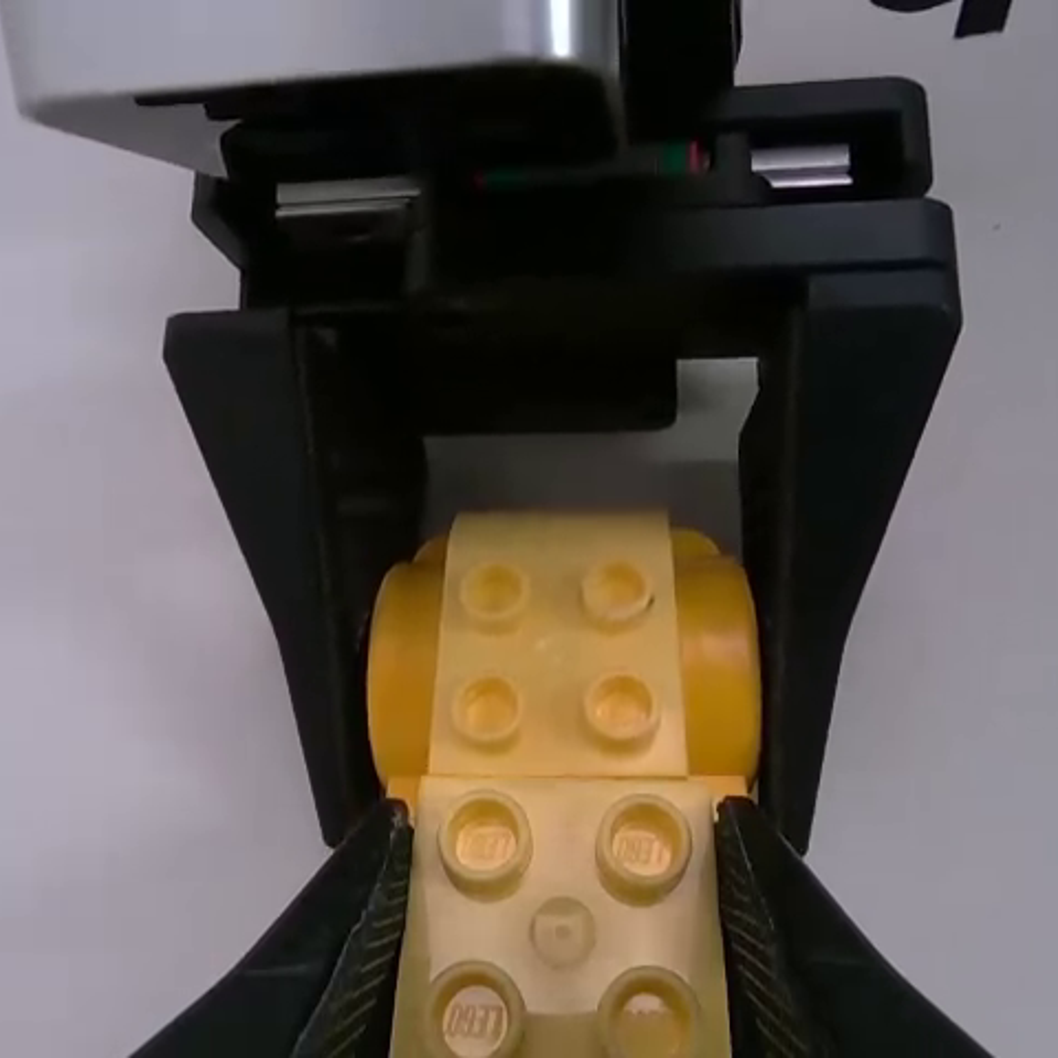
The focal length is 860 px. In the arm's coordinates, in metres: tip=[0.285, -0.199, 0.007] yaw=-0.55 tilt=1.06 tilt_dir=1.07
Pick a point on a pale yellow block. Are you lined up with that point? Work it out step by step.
Pale yellow block: pixel (574, 948)
Where the gripper would land if lowered vertically: (550, 849)
Gap right in the image ≈ 0.002 m
Gap up in the image ≈ -0.011 m
Image right, in the arm's axes = (cos(yaw), sin(yaw)) = (cos(-0.55), sin(-0.55)) = (0.853, -0.523)
Image up, in the arm's axes = (-sin(yaw), cos(yaw)) = (0.523, 0.853)
Move = gap right × image right + gap up × image up = 0.002 × (0.853, -0.523) + (-0.011) × (0.523, 0.853) = (-0.004, -0.010) m
Goal = tip + move = (0.285, -0.199) + (-0.004, -0.010) = (0.281, -0.209) m
Length of the move = √((-0.004)² + (-0.010)²) = 0.011 m
Lined up (within 0.02 m)? 0.011 < 0.02, so yes
